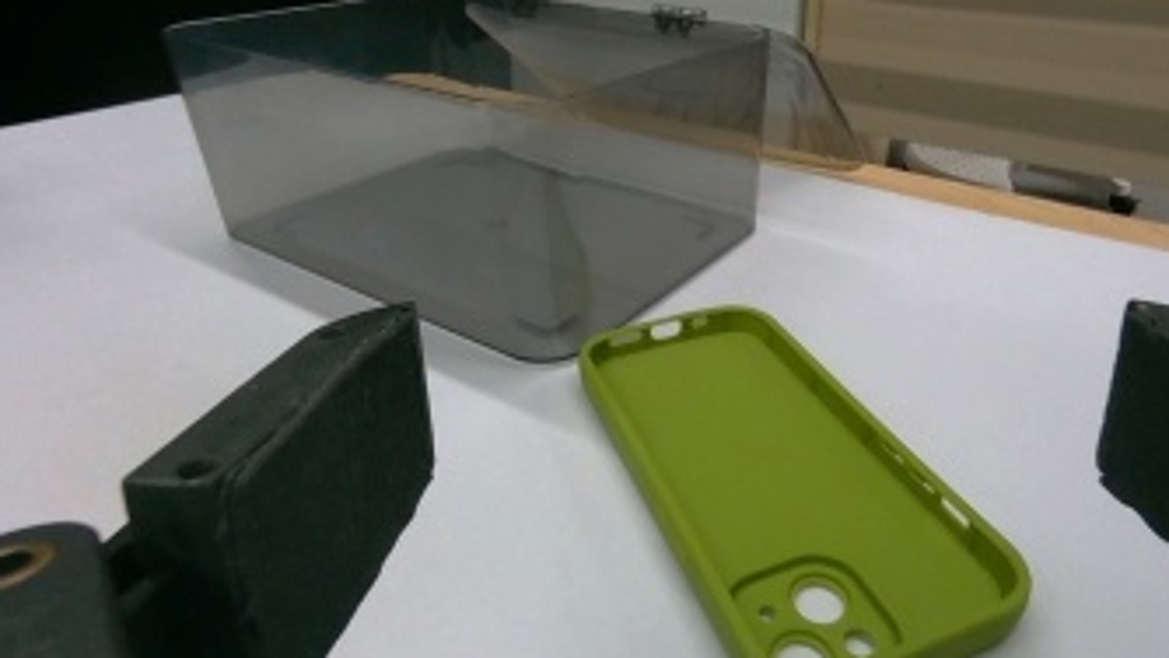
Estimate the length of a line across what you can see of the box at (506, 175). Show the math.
Real size ≈ 25.3 cm
Endpoints: (200, 144), (754, 200)
Size in pixels = sqrt((754 - 200)^2 + (200 - 144)^2) = 557 px
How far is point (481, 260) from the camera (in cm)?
26.7
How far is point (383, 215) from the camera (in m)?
0.29
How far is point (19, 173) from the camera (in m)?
0.45
